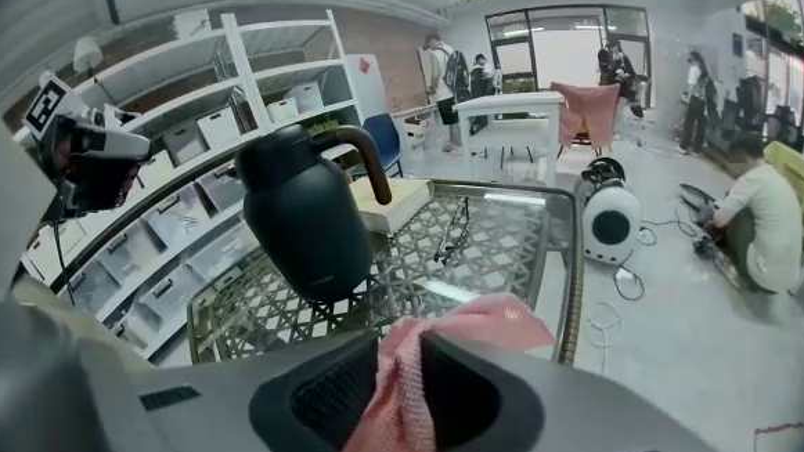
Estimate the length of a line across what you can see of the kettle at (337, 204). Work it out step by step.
True size ≈ 17.0 cm
Opposite edges: (254, 232), (389, 187)
Size in pixels = √((389 - 254)² + (232 - 187)²) = 142 px
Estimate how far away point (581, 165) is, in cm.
181.1
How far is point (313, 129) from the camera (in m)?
1.871
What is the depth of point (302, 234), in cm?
21.2
